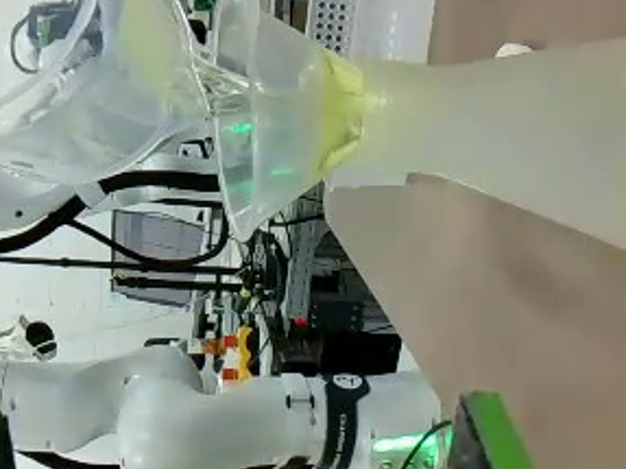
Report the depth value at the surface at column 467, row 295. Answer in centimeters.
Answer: Approx. 60.0 cm
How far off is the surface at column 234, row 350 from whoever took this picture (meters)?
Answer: Approx. 2.178 m
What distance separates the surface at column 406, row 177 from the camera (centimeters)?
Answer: Approx. 74.5 cm
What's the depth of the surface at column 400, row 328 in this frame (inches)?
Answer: Approx. 29.1 in
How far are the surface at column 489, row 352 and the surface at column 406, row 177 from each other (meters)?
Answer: Approx. 0.236 m
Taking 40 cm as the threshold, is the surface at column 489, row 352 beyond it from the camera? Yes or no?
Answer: Yes
